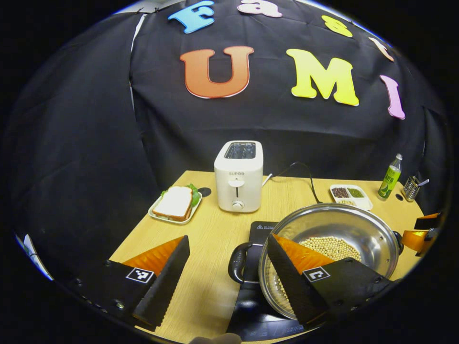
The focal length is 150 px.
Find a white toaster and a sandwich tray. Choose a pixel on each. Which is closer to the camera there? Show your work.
White toaster: pixel (238, 176), depth ≈ 32.2 cm
Sandwich tray: pixel (175, 203), depth ≈ 36.8 cm
Compare the depths: 32.2 < 36.8
Answer: white toaster
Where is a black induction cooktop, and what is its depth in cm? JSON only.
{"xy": [261, 228], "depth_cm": 28.7}
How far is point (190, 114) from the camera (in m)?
0.549
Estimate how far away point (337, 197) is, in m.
0.401
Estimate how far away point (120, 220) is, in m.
0.530
